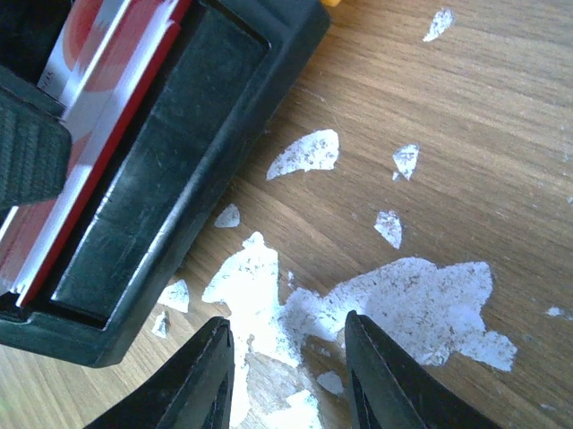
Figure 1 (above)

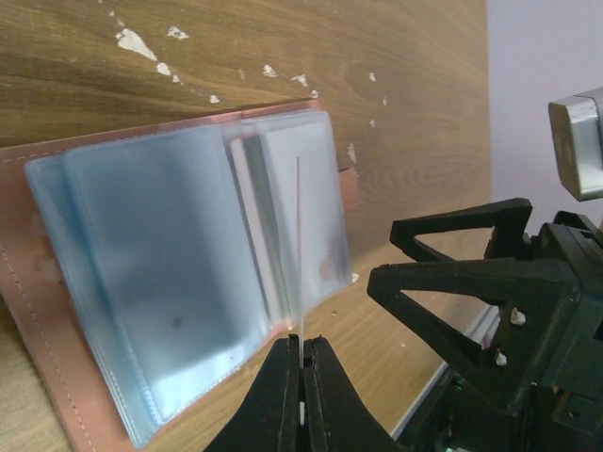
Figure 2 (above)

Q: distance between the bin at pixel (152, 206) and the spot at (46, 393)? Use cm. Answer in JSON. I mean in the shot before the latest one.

{"answer_cm": 14.7}

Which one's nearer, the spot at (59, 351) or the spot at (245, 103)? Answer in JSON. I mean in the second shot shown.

{"answer": "spot at (59, 351)"}

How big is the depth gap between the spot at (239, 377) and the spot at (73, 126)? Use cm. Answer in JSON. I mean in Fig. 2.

{"answer_cm": 5.4}

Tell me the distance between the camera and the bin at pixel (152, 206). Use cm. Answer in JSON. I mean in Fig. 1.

{"answer_cm": 8.9}

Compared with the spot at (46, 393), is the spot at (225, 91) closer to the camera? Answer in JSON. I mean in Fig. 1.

{"answer": true}

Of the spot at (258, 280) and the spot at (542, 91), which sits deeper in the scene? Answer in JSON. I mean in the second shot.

{"answer": "spot at (542, 91)"}

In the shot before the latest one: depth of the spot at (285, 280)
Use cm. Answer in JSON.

{"answer_cm": 11.2}

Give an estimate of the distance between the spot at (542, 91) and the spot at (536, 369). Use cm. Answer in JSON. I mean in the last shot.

{"answer_cm": 51.0}

